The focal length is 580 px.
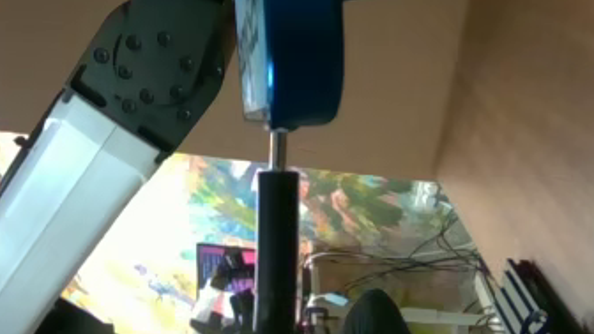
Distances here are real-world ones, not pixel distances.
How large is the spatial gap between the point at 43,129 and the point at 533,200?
462 millimetres

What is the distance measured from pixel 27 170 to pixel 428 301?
7.852 feet

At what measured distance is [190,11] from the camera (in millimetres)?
246

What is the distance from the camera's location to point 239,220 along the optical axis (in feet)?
7.845

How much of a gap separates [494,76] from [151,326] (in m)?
2.273

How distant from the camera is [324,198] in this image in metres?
2.490

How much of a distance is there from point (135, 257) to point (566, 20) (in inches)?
87.19

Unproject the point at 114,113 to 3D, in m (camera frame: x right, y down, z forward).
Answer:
(-0.087, -0.025, 0.269)

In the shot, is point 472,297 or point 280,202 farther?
point 472,297

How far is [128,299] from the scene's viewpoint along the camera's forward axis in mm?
2552

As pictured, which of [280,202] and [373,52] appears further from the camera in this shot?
[373,52]

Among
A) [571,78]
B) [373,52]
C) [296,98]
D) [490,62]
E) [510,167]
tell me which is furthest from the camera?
[373,52]

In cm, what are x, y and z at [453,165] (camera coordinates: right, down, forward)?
(21.9, -0.3, 81.1)

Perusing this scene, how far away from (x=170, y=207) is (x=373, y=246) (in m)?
0.897

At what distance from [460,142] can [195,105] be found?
583mm

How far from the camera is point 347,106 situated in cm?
86.2

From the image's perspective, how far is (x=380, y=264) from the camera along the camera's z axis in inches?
99.51

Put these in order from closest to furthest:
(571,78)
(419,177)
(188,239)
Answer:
(571,78), (419,177), (188,239)

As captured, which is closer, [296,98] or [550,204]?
[296,98]

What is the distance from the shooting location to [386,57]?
0.826 meters

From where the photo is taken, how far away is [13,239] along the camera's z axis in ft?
0.993

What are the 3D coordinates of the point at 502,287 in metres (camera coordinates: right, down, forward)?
(0.202, 0.118, 0.572)

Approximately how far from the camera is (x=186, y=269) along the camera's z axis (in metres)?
2.492
